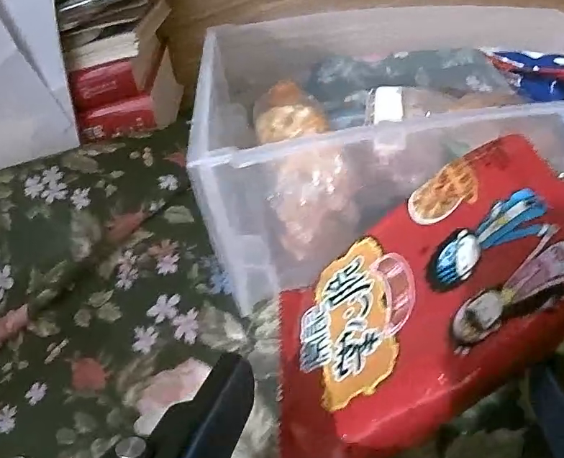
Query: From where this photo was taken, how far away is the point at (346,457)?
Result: ~105 mm
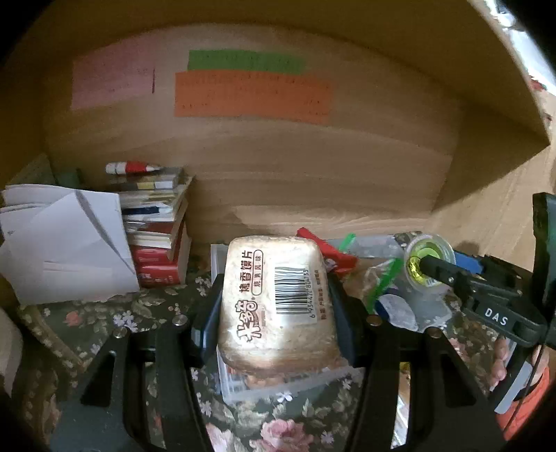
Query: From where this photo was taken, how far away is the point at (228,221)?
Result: ~336 mm
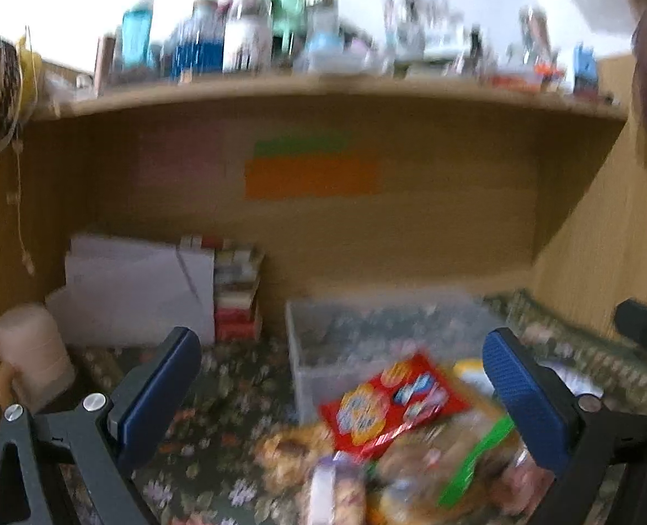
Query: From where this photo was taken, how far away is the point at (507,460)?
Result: ~208 mm
